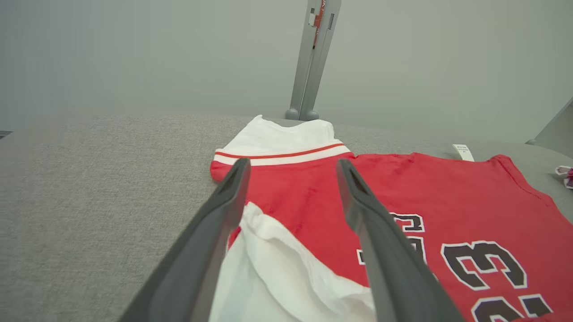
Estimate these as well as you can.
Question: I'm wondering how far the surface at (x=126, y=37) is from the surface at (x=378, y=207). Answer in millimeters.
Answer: About 674 mm

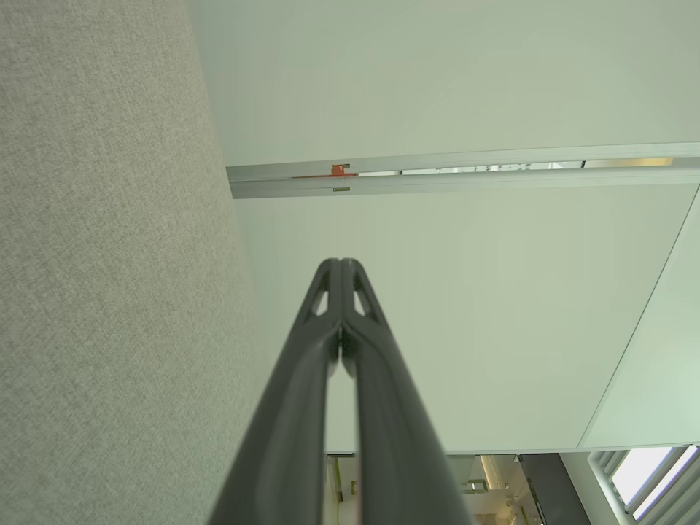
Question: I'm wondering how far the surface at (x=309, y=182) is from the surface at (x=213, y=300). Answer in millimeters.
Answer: About 445 mm

